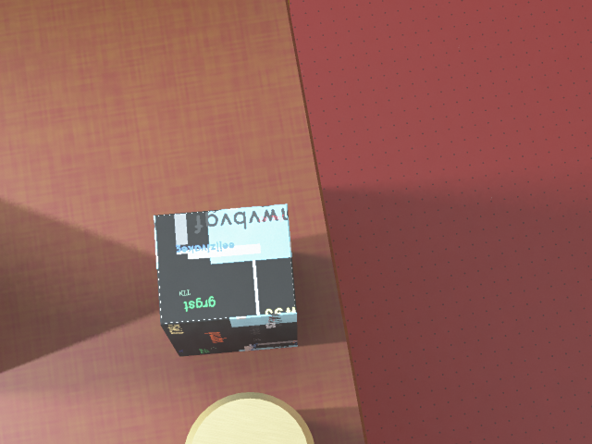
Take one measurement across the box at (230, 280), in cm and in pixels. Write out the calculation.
Physical size: about 7.6 cm
Edges: (158, 286), (292, 275)
Size in pixels = sqrt((292 - 158)^2 + (286 - 275)^2) = 134 px
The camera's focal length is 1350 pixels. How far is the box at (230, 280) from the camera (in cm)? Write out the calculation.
Depth = focal length * physical size / size in pixels = 1350 * 7.6 / 134 = 76.6 cm
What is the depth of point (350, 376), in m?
0.86
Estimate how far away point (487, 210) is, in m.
1.70
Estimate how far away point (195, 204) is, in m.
0.89
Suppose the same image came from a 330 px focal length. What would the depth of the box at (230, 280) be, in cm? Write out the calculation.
Depth = focal length * physical size / size in pixels = 330 * 7.6 / 134 = 18.7 cm
